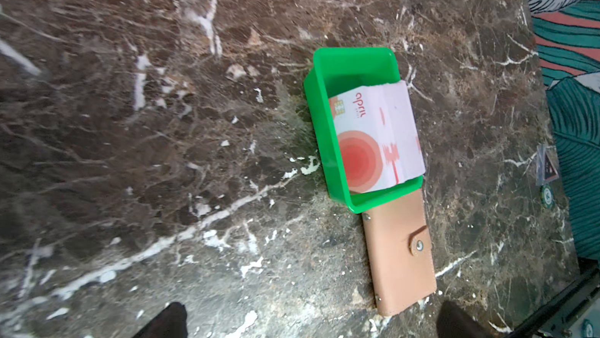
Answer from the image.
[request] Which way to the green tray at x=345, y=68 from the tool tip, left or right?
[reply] right
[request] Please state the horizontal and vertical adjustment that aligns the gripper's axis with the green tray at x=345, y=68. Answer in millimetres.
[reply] right: 35 millimetres; up: 58 millimetres
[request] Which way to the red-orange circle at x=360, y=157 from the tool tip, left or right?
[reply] right
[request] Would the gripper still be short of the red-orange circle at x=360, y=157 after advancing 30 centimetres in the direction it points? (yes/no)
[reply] no
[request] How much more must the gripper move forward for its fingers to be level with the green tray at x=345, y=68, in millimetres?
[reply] ~195 millimetres
